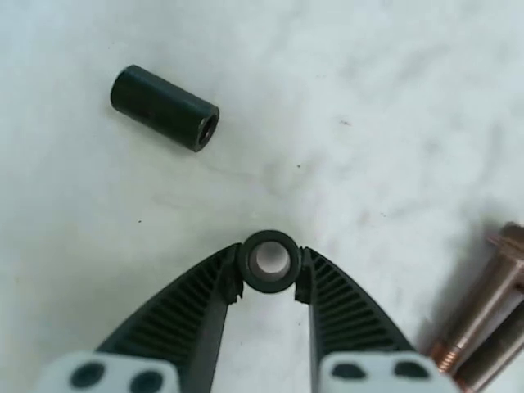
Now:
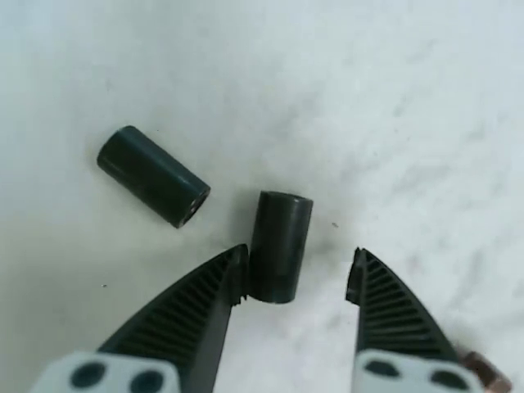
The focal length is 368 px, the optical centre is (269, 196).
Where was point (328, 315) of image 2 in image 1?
[353, 221]
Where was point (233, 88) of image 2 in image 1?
[225, 19]
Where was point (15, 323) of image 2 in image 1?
[70, 277]
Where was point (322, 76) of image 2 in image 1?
out of view
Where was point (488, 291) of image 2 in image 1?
[511, 170]
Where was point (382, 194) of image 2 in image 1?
[387, 92]
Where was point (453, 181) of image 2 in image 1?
[456, 65]
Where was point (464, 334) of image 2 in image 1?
[494, 218]
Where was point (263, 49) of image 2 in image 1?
out of view
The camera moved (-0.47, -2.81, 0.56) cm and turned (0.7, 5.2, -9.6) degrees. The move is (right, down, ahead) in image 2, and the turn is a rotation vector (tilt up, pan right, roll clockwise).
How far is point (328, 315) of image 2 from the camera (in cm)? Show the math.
Match in image 1: (353, 221)
Lens distortion: small
With the camera's turn undone = (353, 221) rotated by (-0.7, -5.2, 9.6) degrees = (313, 236)
Parallax in y = 236 - 315 = -79 px
Pixels from centre = 236 - 196 = 40 px
Depth = (focal length * move down - pixels from centre * move ahead) / parallax = (368 * (-2.81) - 40 * 0.56) / (-79) = (-1034.08 - 22.4) / (-79) = -1056.48 / (-79) = 13.4 cm
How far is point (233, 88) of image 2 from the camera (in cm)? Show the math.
Match in image 1: (225, 19)
Lens distortion: small
With the camera's turn undone = (225, 19) rotated by (-0.7, -5.2, 9.6) degrees = (221, 15)
Parallax in y = 15 - 88 = -73 px
Pixels from centre = 15 - 196 = -181 px
Depth = (focal length * move down - pixels from centre * move ahead) / parallax = (368 * (-2.81) - (-181) * 0.56) / (-73) = (-1034.08 - (-101.36)) / (-73) = -932.72 / (-73) = 12.8 cm
